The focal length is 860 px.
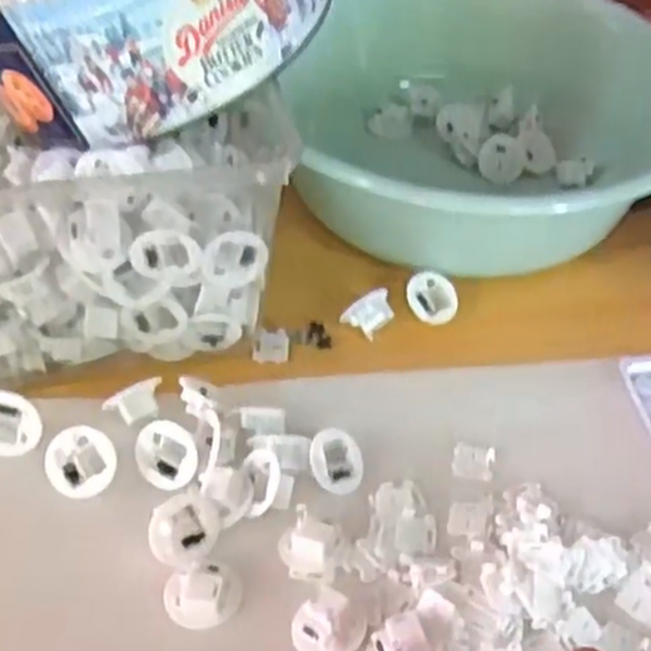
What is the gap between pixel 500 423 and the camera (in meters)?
0.458

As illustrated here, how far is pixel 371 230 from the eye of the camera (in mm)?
535

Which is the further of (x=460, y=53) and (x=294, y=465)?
(x=460, y=53)

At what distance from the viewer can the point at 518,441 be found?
0.448 meters

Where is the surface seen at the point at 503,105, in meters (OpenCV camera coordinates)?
(0.142, -0.172, 0.689)

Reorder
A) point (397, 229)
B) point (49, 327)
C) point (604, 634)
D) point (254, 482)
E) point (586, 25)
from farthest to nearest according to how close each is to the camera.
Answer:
point (586, 25), point (397, 229), point (49, 327), point (254, 482), point (604, 634)

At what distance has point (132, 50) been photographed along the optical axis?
1.356 feet

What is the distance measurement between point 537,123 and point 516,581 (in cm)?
41.0

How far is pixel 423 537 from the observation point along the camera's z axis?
1.334ft

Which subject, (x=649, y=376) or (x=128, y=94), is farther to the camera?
(x=649, y=376)

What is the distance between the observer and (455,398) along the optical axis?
473 mm

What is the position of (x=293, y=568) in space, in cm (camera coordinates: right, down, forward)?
(-1.5, 11.1, 38.9)

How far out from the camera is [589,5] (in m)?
0.608

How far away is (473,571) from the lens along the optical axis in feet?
1.247

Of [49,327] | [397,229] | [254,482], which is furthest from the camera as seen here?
[397,229]

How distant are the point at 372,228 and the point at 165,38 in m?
0.171

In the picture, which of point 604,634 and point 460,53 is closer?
point 604,634

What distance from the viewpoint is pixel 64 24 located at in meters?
0.408

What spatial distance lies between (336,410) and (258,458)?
0.058m

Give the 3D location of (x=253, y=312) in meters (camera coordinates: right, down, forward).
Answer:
(-0.038, -0.006, 0.482)

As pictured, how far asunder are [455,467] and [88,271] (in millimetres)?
204

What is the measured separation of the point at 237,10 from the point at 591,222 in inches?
9.79

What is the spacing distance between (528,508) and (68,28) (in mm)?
303
